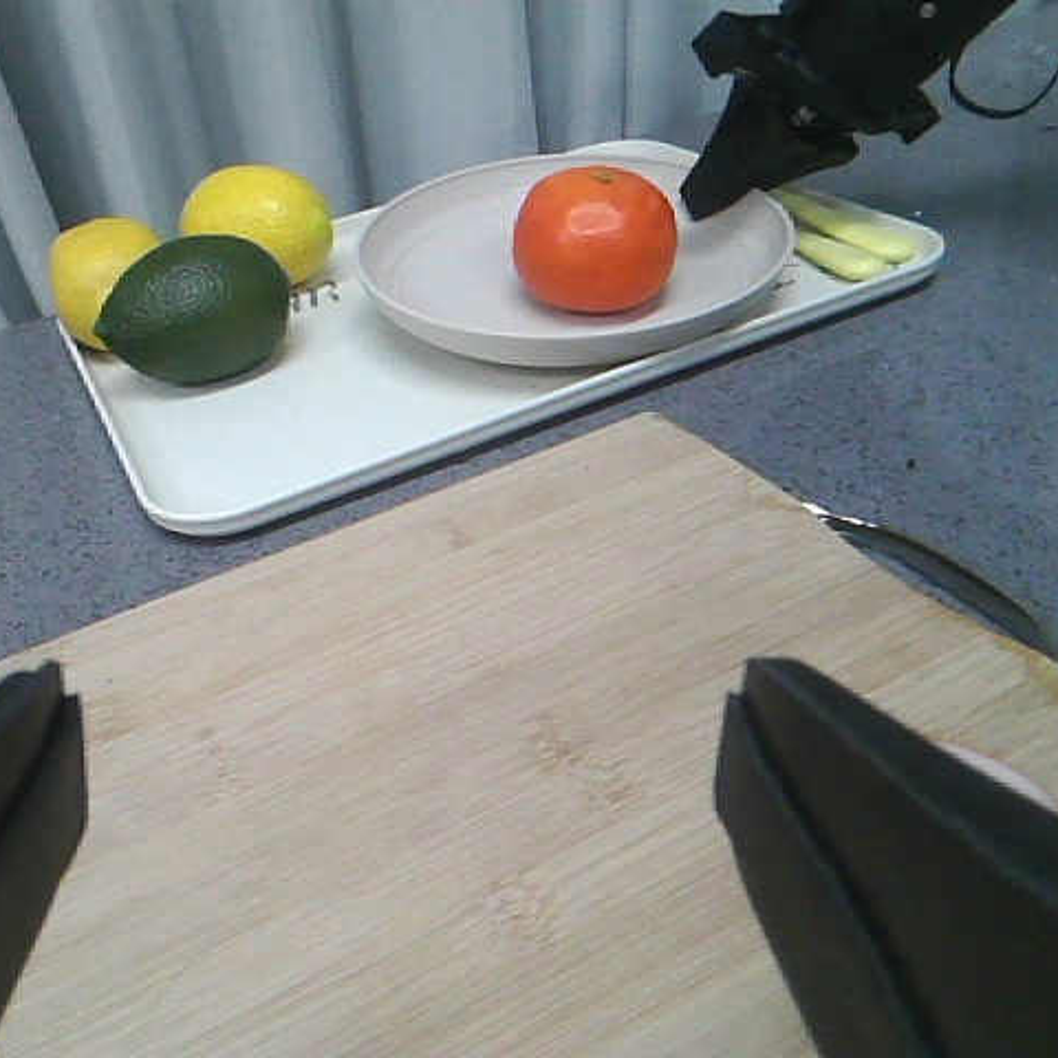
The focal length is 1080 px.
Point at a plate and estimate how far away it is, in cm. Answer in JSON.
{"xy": [435, 252], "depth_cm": 58.4}
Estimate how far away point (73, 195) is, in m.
0.61
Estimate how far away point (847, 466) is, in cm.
38.0
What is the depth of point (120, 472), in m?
0.44
